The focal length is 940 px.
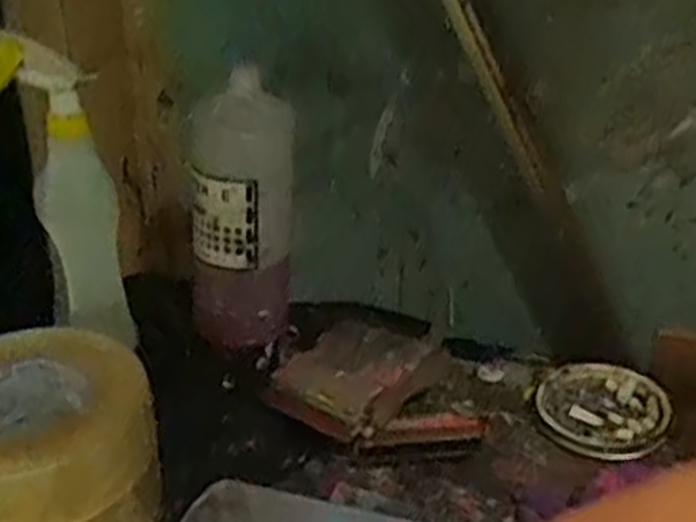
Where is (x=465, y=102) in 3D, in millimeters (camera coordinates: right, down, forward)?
(125, -169, 999)

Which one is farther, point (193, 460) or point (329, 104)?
point (329, 104)

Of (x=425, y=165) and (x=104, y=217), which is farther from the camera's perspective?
(x=425, y=165)

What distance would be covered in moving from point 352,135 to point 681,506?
90.0 cm

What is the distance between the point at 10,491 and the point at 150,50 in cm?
48.0

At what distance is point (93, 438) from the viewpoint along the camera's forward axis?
55.9cm

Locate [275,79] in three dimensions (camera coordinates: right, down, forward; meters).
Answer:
(-0.089, -0.223, 1.160)

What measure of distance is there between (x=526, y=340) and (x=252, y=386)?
57.2cm

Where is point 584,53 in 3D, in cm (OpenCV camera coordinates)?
(26.5, -23.3, 104.5)

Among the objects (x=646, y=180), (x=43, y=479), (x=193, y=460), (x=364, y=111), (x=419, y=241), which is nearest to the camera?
(x=43, y=479)

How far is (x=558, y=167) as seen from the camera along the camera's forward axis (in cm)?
98.4

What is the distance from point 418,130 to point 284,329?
40.2 cm

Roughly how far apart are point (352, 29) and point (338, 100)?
0.338 ft

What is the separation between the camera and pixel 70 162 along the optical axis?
2.325 feet

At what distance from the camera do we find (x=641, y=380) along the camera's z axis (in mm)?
714

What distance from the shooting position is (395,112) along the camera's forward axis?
1.061 metres

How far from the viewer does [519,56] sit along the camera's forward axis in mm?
1203

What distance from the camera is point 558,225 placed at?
108.5 centimetres

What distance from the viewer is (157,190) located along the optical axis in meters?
0.940

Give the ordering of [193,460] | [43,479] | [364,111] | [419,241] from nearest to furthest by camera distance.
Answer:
[43,479] → [193,460] → [364,111] → [419,241]

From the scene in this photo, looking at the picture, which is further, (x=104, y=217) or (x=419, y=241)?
(x=419, y=241)

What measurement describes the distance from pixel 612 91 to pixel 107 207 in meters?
0.606

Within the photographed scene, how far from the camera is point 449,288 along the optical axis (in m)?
1.221
